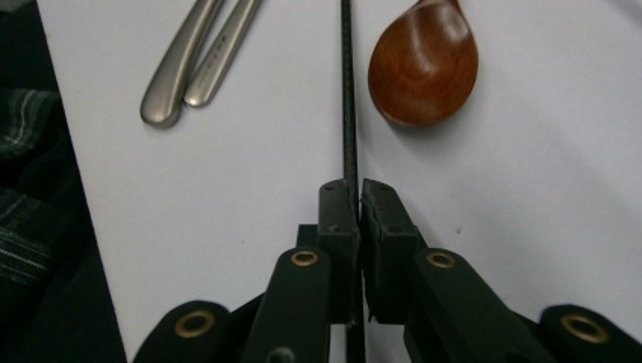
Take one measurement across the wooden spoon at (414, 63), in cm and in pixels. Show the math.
Real size ≈ 4.0 cm
Edge pixels: (370, 63), (477, 63)
Size in pixels = 477 − 370 = 107 px
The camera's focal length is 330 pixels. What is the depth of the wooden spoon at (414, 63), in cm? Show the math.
Depth = focal length × real size ÷ size in pixels = 330 × 4.0 ÷ 107 = 12.3 cm
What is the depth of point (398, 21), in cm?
13.0
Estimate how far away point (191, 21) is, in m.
0.160
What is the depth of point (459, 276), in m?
0.061
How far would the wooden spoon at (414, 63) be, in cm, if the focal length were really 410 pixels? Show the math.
Depth = focal length × real size ÷ size in pixels = 410 × 4.0 ÷ 107 = 15.3 cm
